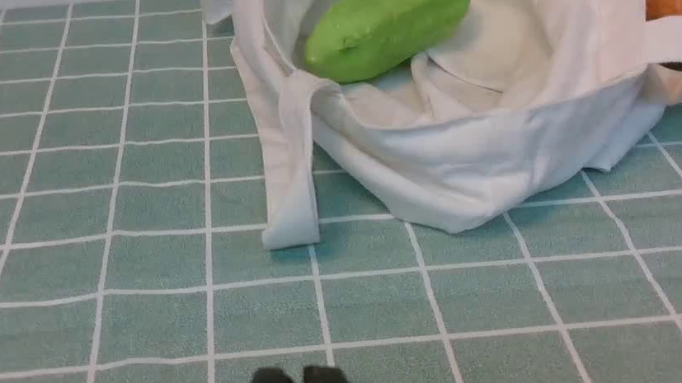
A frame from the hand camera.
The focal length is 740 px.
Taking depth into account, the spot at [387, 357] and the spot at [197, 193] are 5.4in apart.
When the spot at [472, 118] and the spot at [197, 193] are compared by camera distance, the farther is the spot at [197, 193].
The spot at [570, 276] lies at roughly 13.2in from the camera.
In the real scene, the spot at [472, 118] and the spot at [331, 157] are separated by 4.0in, point to point.
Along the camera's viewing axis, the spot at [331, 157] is 15.7in out.
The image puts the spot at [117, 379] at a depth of 11.1in.
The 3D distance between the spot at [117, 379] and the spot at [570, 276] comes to 7.8in.
